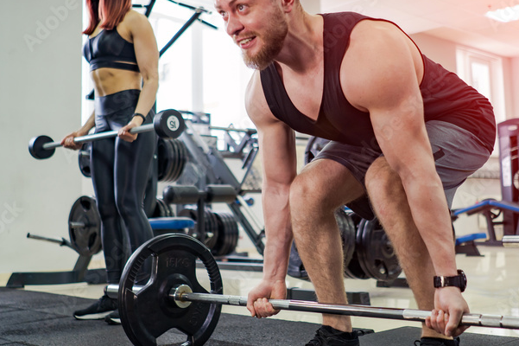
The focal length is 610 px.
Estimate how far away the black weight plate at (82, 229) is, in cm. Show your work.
Opposite edges: (83, 195), (88, 255)
True size ≈ 32.3 cm
Apparent size = √((88 − 83)² + (255 − 195)²) = 60 px
Depth = focal length × true size ÷ apparent size = 610 × 32.3 ÷ 60 = 328.4 cm
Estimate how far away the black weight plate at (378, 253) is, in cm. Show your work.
Opposite edges: (362, 219), (385, 280)
True size ≈ 27.5 cm
Apparent size = √((385 − 362)² + (280 − 219)²) = 65 px
Depth = focal length × true size ÷ apparent size = 610 × 27.5 ÷ 65 = 258.1 cm
